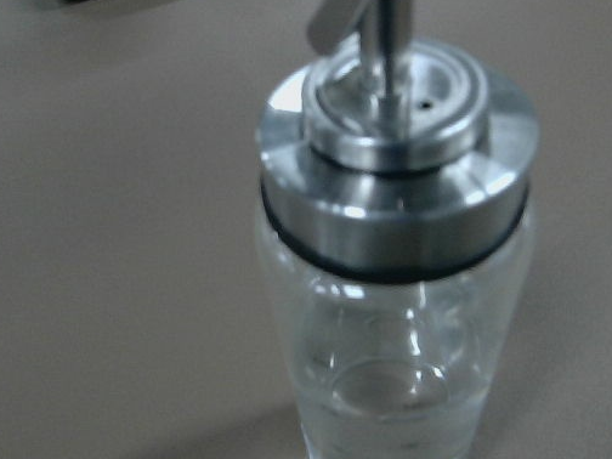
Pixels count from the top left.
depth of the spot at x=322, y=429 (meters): 0.17
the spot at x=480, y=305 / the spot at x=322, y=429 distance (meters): 0.06
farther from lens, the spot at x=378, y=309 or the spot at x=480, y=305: spot at x=480, y=305
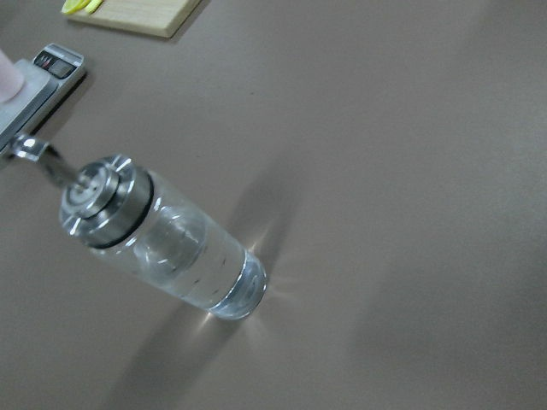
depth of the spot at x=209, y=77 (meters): 0.50
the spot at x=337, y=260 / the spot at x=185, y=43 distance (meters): 0.40
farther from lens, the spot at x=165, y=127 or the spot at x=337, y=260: spot at x=165, y=127
